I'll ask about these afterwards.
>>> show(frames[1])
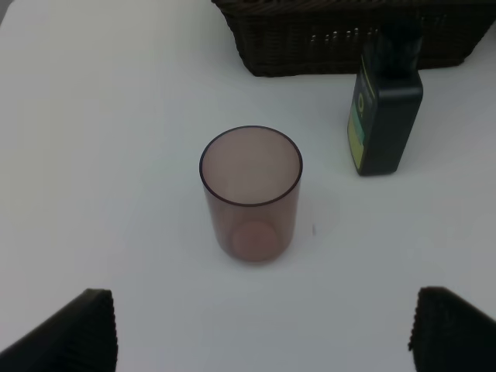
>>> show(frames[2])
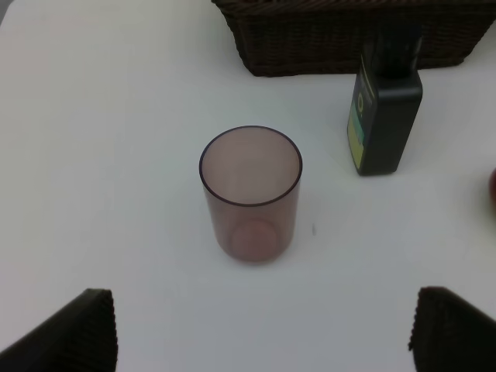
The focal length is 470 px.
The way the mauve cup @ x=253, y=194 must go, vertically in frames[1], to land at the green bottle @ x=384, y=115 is up.
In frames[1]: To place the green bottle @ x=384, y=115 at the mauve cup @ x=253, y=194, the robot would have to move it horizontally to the left in the image.
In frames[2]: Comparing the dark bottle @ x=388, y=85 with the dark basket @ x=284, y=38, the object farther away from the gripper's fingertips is the dark basket.
